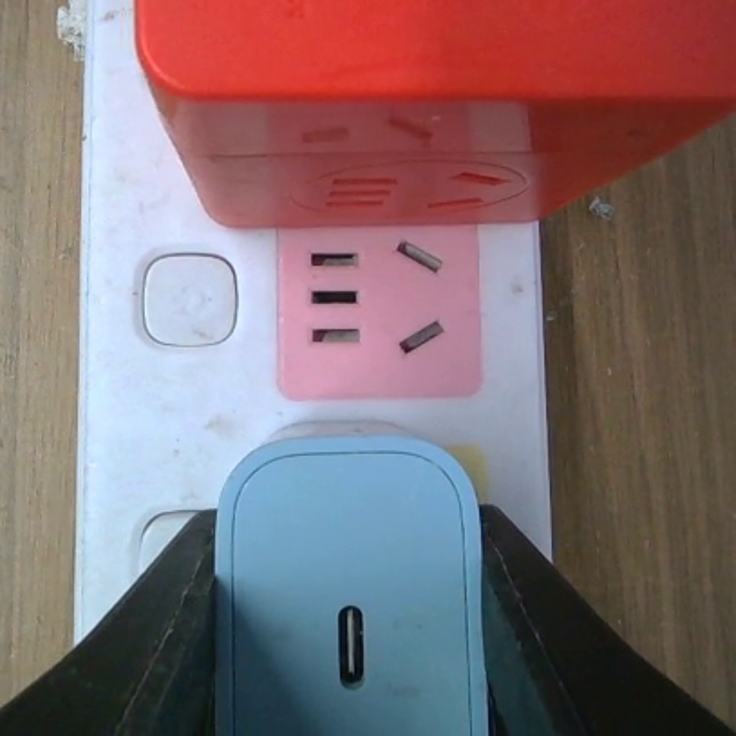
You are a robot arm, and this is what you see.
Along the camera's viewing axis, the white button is 11.5 centimeters out.
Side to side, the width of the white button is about 1.6 centimeters.
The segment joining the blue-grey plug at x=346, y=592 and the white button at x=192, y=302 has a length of 5.8 centimeters.
